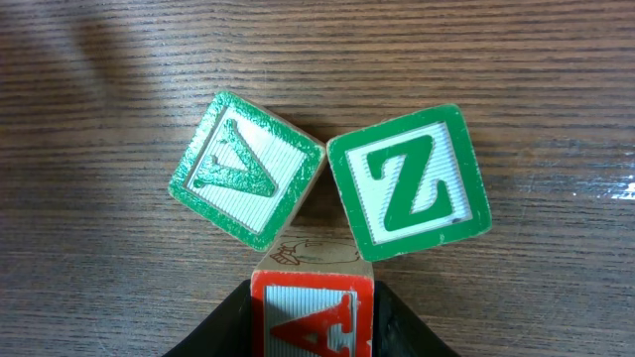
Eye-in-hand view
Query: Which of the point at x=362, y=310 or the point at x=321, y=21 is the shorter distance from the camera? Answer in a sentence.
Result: The nearer to the camera, of the point at x=362, y=310 and the point at x=321, y=21, is the point at x=362, y=310.
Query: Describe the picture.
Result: Two green-edged letter blocks sit on a brown wooden surface beside a red-edged block between black gripper fingers.
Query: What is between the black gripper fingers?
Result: a red-edged block
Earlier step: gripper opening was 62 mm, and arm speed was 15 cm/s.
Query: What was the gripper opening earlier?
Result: The gripper opening was 62 mm.
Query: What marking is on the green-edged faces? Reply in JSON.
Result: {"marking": "green letter"}
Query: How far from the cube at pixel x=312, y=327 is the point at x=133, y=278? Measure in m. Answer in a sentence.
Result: The estimated distance from the cube at pixel x=312, y=327 to the point at x=133, y=278 is 0.078 m.
